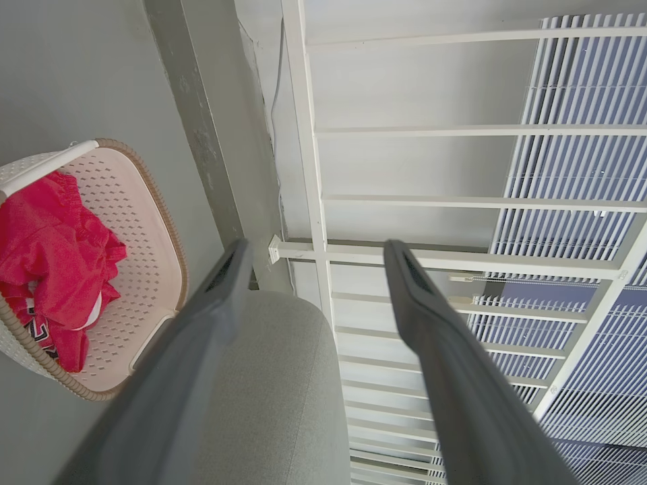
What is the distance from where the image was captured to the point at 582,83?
2.263 ft

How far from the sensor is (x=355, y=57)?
2.942 ft

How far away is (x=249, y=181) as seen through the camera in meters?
0.87

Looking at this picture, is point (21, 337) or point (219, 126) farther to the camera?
point (219, 126)

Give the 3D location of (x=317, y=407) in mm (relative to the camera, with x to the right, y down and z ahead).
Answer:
(-12, 322, 646)

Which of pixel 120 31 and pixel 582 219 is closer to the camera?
pixel 120 31

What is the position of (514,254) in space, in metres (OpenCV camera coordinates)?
(0.566, 0.034, 0.996)

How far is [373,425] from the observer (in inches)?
66.33

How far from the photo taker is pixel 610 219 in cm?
87.5

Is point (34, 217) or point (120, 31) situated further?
point (120, 31)

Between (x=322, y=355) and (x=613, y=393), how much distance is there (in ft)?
4.38

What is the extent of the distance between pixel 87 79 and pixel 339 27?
643 millimetres

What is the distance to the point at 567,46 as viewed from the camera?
652 millimetres

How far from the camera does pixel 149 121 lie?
0.59 m

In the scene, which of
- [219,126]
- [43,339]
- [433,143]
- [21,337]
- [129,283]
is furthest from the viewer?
[433,143]

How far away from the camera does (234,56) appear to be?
0.76 m

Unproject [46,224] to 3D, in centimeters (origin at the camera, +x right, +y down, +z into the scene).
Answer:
(-30.3, -1.9, 33.2)

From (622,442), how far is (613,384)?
48.3 centimetres

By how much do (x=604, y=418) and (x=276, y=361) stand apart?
157.7 cm

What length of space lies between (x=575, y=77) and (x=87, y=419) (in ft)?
3.71

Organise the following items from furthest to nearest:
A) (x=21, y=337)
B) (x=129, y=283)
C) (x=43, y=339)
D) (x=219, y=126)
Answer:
(x=219, y=126)
(x=129, y=283)
(x=43, y=339)
(x=21, y=337)

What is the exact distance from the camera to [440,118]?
3.165 ft

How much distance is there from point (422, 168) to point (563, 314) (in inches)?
25.43
